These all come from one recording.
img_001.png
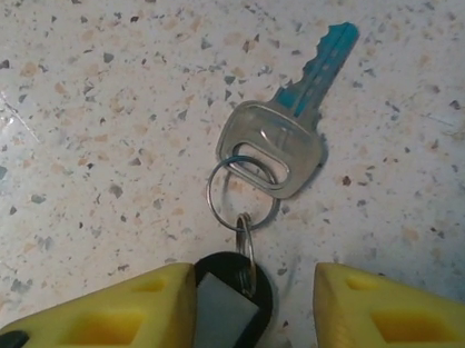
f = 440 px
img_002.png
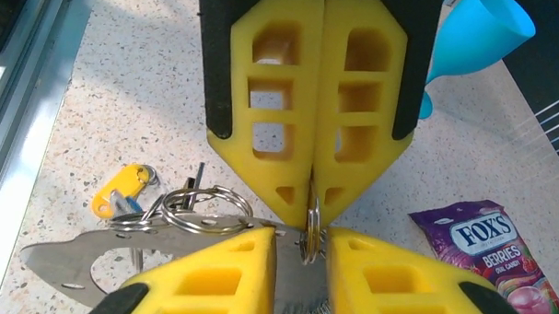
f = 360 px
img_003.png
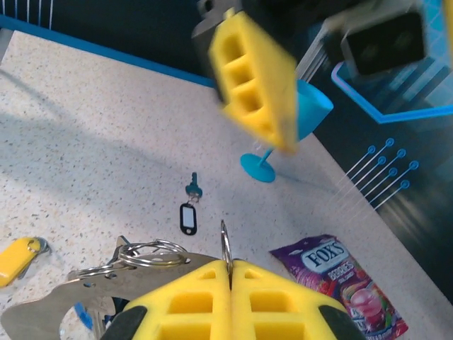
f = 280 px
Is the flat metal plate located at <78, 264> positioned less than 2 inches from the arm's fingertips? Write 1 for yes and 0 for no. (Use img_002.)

0

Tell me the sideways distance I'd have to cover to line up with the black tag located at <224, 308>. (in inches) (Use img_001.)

0.3 inches to the left

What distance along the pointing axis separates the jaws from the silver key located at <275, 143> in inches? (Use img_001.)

1.2 inches

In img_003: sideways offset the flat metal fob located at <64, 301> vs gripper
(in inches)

3.3 inches to the left

